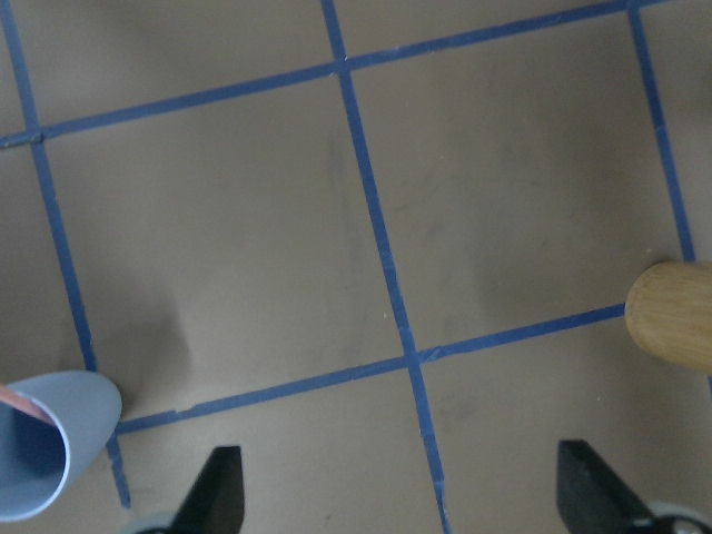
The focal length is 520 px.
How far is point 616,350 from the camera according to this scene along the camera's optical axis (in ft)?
1.360

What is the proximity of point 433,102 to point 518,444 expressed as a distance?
0.916ft

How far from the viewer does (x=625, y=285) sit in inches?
16.25

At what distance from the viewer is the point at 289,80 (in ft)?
1.310

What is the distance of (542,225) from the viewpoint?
0.409m

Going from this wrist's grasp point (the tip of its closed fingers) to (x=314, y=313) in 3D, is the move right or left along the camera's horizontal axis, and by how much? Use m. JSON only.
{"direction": "left", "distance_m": 0.046}

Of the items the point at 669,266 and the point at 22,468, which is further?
the point at 669,266

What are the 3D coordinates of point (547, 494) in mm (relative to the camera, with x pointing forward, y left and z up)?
(417, -153, -184)

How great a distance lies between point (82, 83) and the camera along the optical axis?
393 millimetres

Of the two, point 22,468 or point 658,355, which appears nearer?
point 22,468

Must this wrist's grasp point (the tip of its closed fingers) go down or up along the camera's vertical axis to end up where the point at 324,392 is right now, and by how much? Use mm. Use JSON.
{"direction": "down", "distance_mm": 41}

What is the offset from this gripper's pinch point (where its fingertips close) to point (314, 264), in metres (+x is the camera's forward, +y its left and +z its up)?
(0.243, 0.046, 0.060)

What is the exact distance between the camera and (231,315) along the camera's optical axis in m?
0.403

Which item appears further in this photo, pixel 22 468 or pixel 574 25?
pixel 574 25

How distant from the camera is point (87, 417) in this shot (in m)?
0.335

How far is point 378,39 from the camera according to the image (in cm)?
40.0

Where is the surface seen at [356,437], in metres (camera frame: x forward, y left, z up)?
(0.410, 0.001, -0.135)

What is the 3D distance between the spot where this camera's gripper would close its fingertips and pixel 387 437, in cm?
26.2

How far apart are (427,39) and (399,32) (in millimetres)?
22

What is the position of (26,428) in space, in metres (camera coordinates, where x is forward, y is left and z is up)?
(0.364, 0.235, -0.115)

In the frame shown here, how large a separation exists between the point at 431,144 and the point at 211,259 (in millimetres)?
192

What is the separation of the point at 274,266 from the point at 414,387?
146 mm

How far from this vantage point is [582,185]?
0.409 m

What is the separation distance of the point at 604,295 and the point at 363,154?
222 mm

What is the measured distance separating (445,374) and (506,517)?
12.8 centimetres
